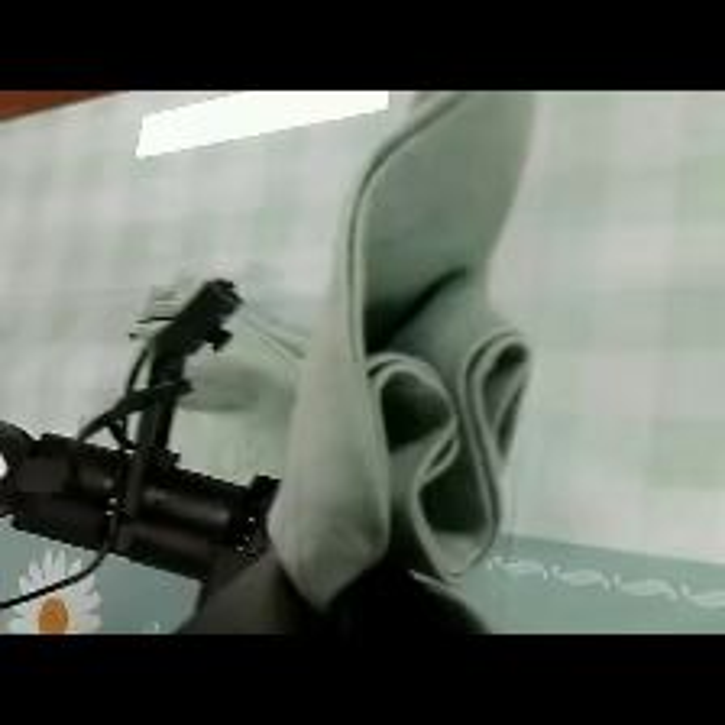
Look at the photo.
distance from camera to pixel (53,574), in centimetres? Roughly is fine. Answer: 65 cm
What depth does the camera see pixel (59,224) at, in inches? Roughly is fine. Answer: 28 in
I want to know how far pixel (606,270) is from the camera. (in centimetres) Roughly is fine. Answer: 44 cm
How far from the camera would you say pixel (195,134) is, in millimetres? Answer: 643 mm
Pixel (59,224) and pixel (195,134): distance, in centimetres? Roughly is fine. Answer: 18 cm
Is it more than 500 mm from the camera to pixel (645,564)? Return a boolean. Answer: False
